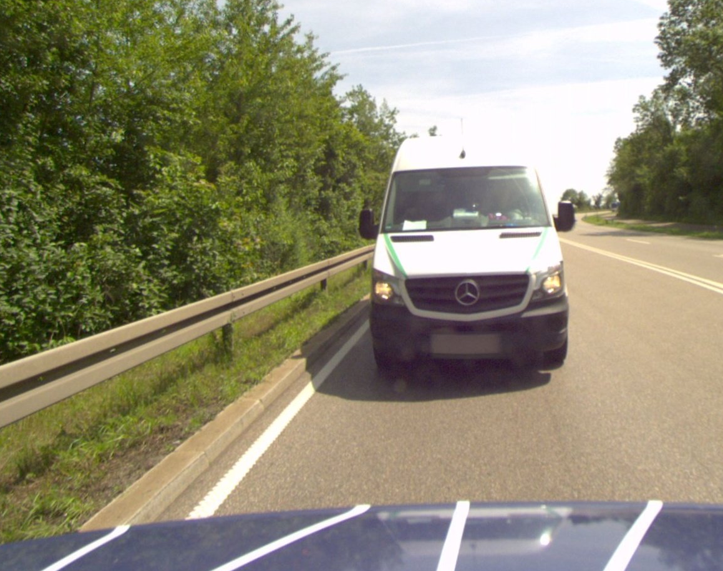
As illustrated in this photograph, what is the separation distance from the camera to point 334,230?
19.5m

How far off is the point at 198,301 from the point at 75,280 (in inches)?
108

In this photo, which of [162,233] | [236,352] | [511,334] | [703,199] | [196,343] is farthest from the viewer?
[703,199]

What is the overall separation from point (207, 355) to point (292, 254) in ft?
26.0

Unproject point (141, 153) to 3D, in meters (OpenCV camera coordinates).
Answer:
(-3.55, -2.28, 10.24)

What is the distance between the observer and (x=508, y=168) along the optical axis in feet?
20.4

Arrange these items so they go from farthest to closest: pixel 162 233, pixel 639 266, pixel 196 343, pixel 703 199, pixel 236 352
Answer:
pixel 703 199
pixel 639 266
pixel 162 233
pixel 236 352
pixel 196 343

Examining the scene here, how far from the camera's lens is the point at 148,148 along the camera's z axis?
32.0 ft

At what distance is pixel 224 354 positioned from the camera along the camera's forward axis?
6.19 metres

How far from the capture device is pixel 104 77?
28.4 feet

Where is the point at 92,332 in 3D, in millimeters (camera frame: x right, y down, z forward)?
(-3093, 502, 7648)

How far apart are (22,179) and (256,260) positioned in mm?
4491

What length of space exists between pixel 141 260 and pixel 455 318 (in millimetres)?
5438

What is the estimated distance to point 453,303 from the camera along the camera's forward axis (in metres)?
4.85

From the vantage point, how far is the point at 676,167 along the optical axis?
53.4m

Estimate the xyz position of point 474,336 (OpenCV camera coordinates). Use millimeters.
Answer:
(1049, 447, 5031)

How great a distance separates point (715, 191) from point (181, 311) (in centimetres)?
4978

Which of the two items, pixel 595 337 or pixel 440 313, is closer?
pixel 440 313

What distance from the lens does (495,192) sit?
6.26m

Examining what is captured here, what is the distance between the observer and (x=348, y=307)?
32.9ft

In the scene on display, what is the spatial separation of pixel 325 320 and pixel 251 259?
3.82 meters

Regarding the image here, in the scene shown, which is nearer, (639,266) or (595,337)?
(595,337)

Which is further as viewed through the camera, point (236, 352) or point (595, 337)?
point (595, 337)
